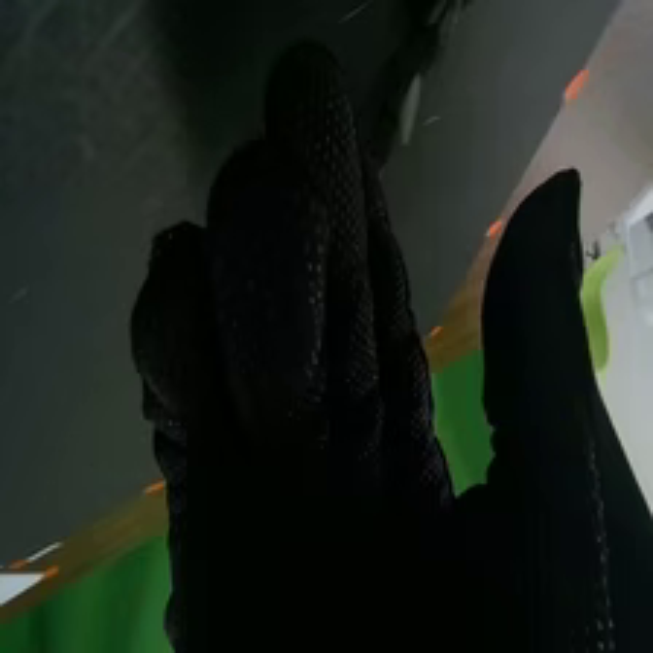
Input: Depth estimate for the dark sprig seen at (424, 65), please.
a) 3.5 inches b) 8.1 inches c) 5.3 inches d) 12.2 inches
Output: c) 5.3 inches
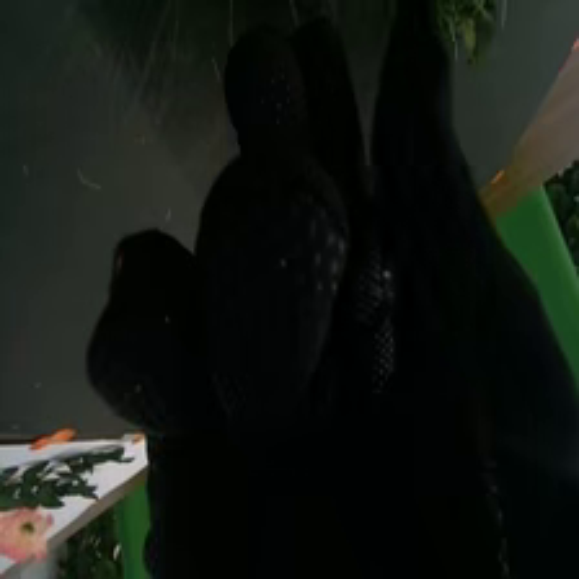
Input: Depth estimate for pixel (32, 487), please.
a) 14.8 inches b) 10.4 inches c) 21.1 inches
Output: b) 10.4 inches
